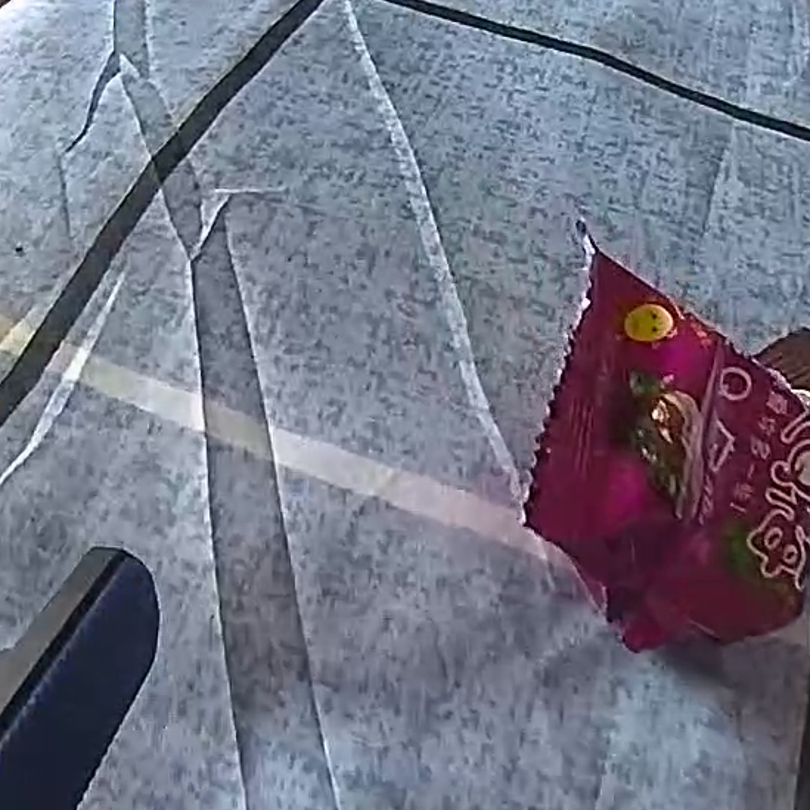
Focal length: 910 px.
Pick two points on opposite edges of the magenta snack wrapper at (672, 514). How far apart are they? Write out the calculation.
True span: about 5.6 cm
Edges: (642, 649), (715, 328)
Span in pixels = sqrt((715 - 642)^2 + (649 - 328)^2) = 329 px
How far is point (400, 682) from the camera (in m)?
0.14
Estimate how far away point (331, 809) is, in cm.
12.2
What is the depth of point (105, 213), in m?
0.19
